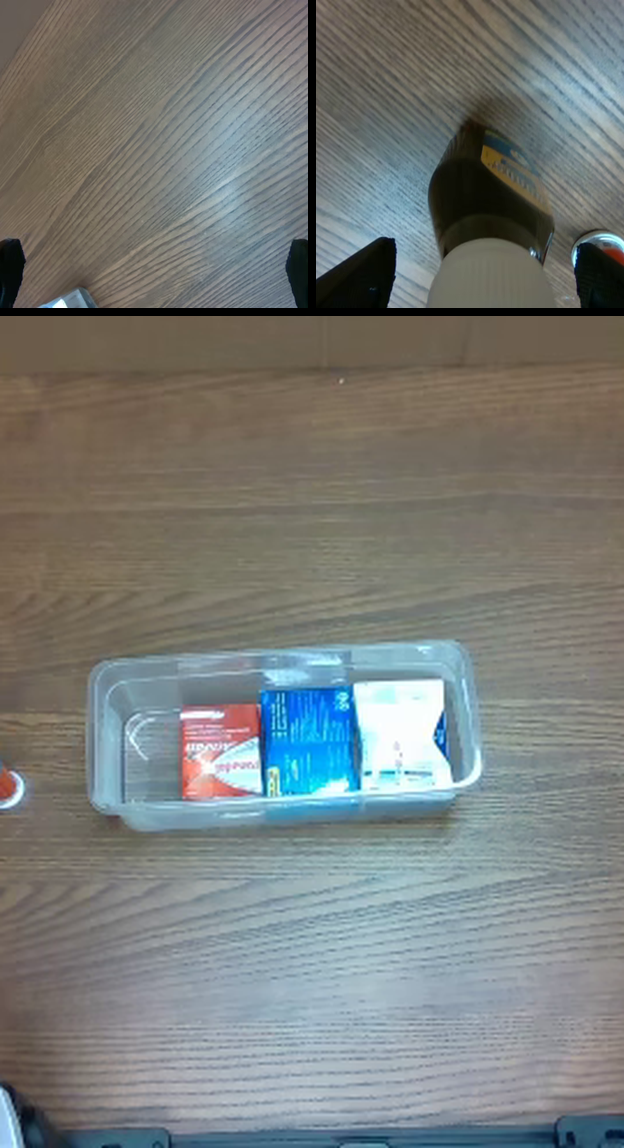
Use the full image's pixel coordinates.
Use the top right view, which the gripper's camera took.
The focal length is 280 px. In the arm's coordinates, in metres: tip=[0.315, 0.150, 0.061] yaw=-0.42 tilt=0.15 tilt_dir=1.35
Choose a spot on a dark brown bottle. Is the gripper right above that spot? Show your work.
Dark brown bottle: pixel (488, 201)
Going straight down, the gripper lands at: (487, 175)
Offset right in the picture ~ 0.002 m
Offset up in the picture ~ 0.023 m (measured parallel to the ground, though from here the point appears below the landing spot)
Picture right, in the arm's axes = (cos(yaw), sin(yaw)) = (cos(-0.42), sin(-0.42)) = (0.913, -0.408)
Picture up, in the arm's axes = (-sin(yaw), cos(yaw)) = (0.408, 0.913)
Move = offset right * picture right + offset up * picture up = 0.002 * (0.913, -0.408) + 0.023 * (0.408, 0.913) = (0.011, 0.020) m
Target = tip + move = (0.315, 0.150) + (0.011, 0.020) = (0.326, 0.170) m
Distance to move = sqrt(0.011**2 + 0.020**2) = 0.023 m
Lined up (within 0.02 m)? 0.023 >= 0.02, so no
